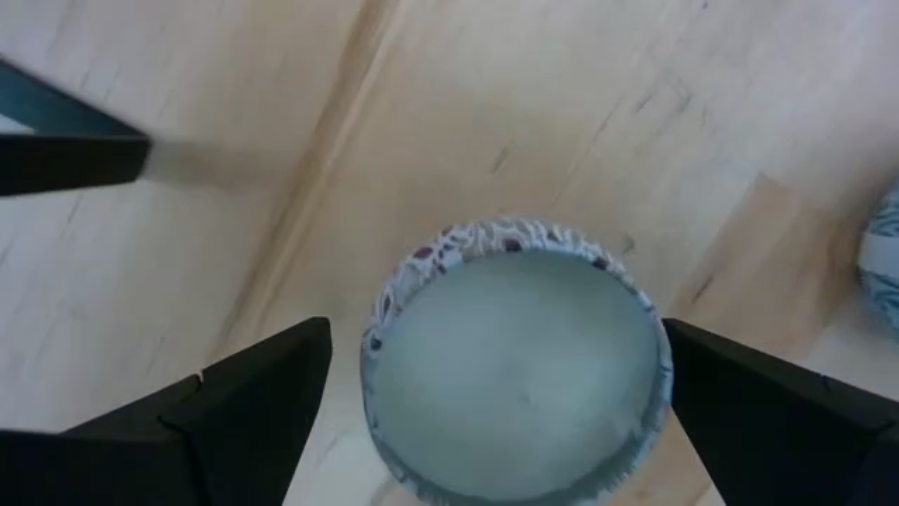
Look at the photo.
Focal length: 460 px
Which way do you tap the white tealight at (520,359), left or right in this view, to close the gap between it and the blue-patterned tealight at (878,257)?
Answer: right
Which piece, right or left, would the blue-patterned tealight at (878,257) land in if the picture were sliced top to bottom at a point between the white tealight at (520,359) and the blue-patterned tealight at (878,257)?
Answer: right
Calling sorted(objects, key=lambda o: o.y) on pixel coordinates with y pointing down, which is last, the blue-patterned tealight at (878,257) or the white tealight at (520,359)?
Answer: the white tealight
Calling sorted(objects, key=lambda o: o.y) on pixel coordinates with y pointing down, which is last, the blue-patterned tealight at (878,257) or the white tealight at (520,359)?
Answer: the white tealight
